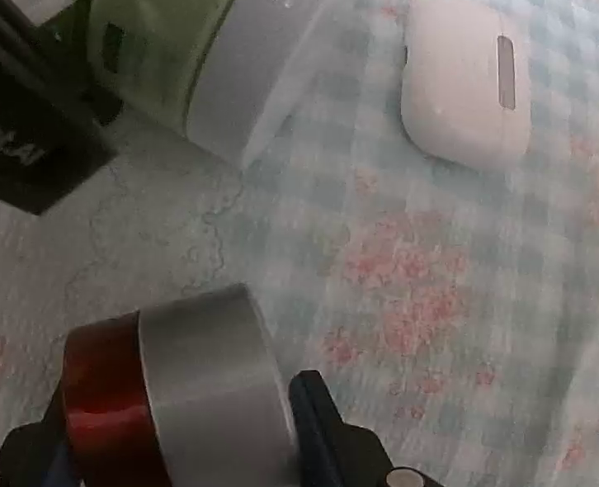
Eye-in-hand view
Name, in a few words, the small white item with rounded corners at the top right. A wireless earbud case
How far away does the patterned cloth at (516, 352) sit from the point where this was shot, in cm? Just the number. 14.7
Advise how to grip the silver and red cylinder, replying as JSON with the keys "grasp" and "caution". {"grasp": "close the jaws on opposite sides of the curved body", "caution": "hold it firmly enough that the smooth surface does not slip or roll"}
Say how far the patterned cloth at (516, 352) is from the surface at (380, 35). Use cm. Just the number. 11.1
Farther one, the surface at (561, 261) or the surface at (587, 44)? surface at (587, 44)
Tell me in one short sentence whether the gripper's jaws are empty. No, the jaws are around an object.
